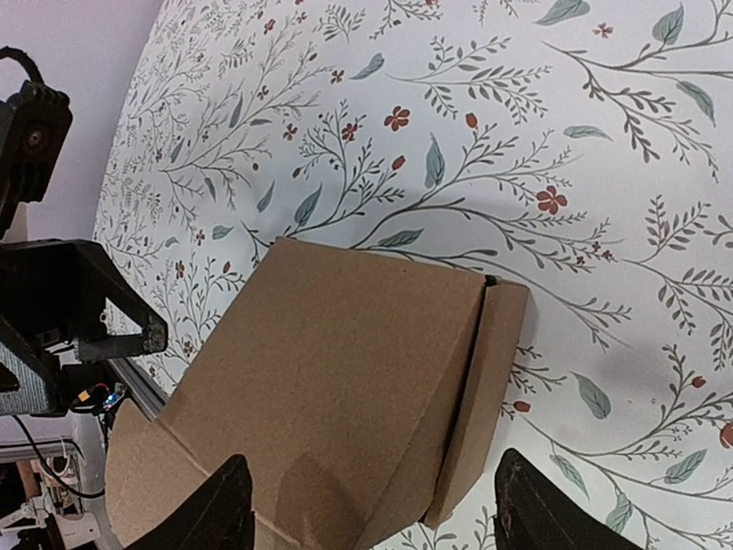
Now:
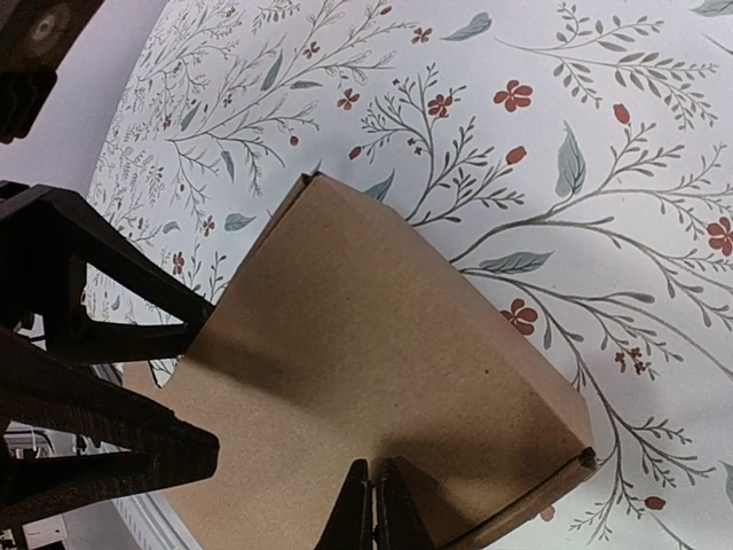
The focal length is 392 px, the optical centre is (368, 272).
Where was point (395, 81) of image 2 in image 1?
[320, 116]
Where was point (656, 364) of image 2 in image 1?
hidden
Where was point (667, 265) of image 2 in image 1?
[505, 227]
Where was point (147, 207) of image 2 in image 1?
[150, 228]
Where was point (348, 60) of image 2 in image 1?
[288, 100]
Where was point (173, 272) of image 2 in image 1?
[176, 277]
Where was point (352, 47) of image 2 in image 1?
[290, 89]
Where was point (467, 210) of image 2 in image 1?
[369, 206]
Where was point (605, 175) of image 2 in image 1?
[458, 168]
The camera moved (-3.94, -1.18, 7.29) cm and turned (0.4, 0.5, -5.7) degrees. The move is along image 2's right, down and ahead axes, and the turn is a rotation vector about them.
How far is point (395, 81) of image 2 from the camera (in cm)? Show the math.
In image 1: (320, 116)
Lens distortion: too large to triangulate
Depth ≈ 18.8 cm
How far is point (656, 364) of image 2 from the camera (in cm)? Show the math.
In image 1: hidden, so can't triangulate
Depth ≈ 11.0 cm
